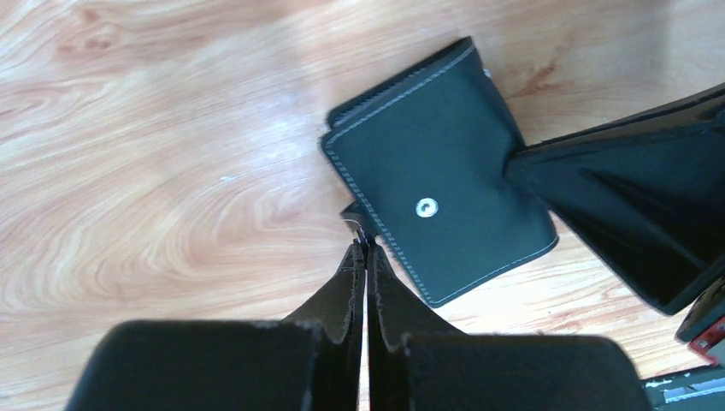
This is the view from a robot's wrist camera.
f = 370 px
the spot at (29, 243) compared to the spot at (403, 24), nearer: The spot at (403, 24)
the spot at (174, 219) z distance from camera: 18.5 centimetres
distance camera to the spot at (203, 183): 17.9 centimetres
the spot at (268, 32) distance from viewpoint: 15.6 centimetres
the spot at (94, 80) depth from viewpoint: 16.0 centimetres
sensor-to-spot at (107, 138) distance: 17.0 centimetres
